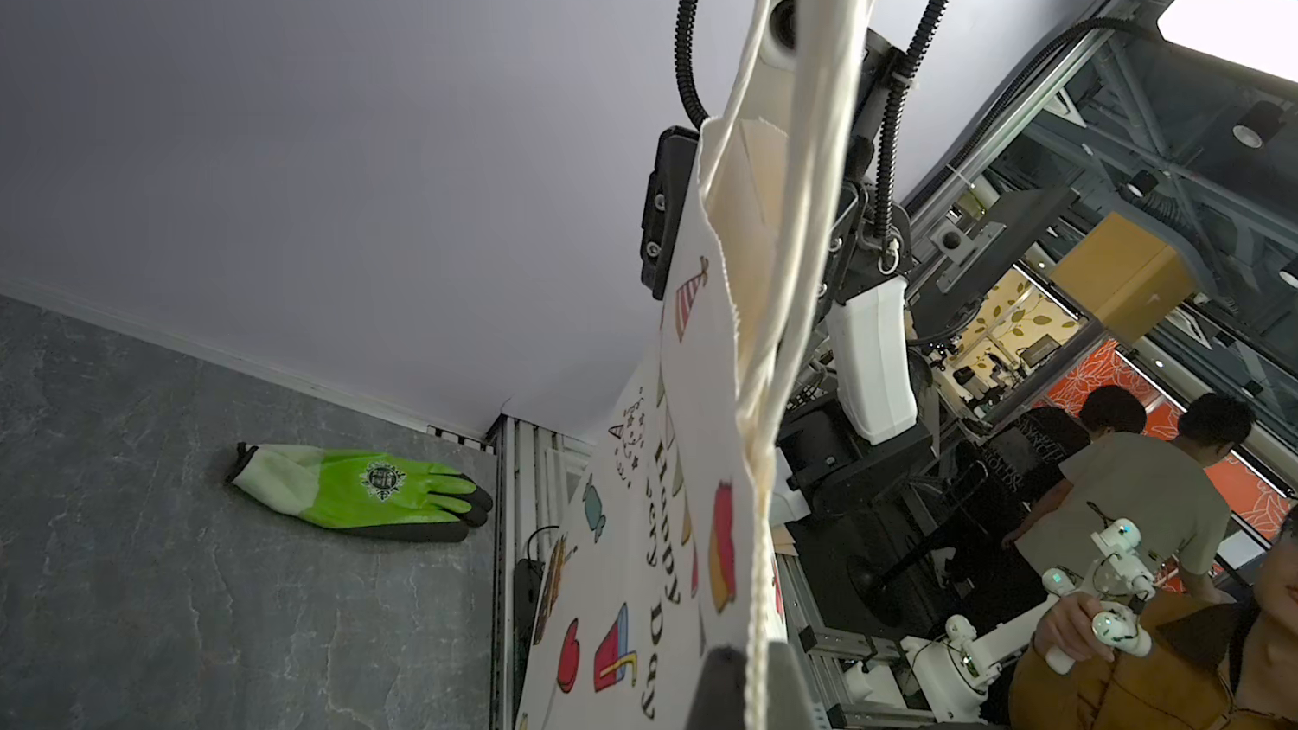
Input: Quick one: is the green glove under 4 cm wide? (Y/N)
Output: N
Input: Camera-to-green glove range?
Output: Roughly 57.7 cm
